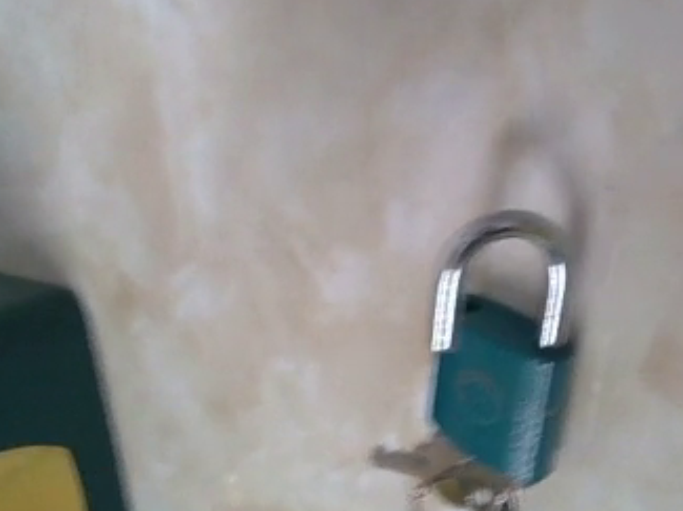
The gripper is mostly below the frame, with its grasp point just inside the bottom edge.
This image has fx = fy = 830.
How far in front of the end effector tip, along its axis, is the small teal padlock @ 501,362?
4.0 cm
